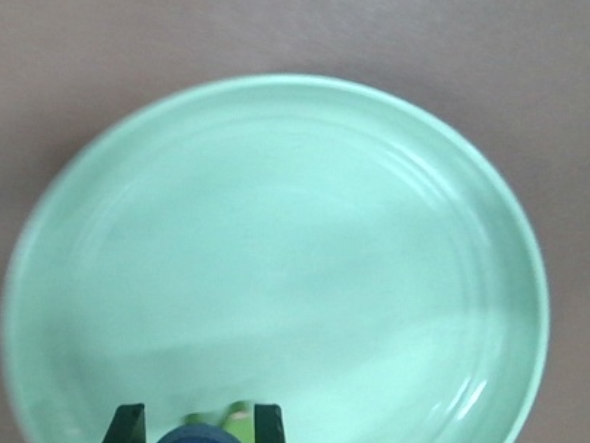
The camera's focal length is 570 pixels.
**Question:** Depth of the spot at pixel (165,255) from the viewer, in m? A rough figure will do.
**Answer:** 0.22 m

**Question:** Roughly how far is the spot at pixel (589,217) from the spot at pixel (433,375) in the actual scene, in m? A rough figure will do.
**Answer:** 0.09 m

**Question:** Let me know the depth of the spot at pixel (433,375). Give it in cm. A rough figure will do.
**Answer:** 24 cm

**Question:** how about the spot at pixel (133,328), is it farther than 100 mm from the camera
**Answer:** yes

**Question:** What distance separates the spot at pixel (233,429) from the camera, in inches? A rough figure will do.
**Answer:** 9 in

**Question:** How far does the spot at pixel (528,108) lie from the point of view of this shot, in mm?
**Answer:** 223 mm

